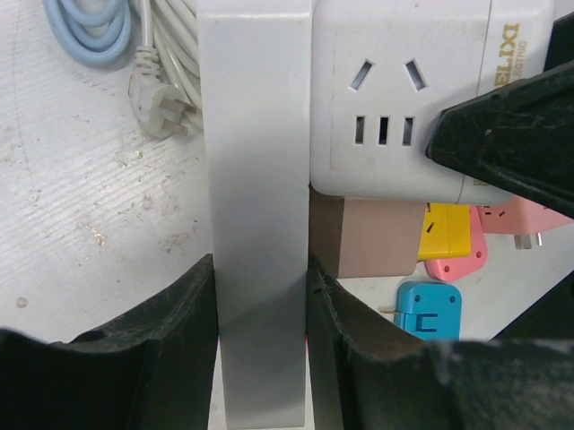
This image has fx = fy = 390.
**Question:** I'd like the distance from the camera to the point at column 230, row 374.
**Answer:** Around 14 centimeters.

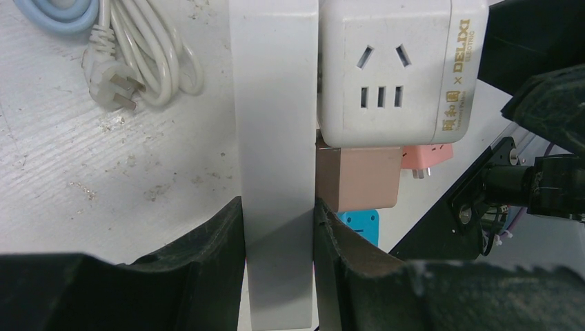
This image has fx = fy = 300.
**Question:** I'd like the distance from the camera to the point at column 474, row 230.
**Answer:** Around 48 centimeters.

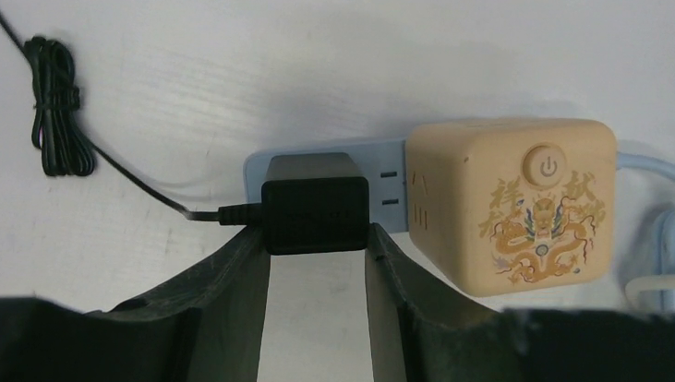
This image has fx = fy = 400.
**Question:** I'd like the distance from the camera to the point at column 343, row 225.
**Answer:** Around 14 centimeters.

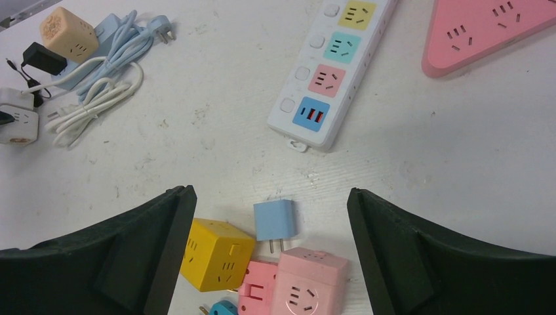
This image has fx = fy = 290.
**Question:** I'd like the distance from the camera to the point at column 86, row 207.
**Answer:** Around 47 centimeters.

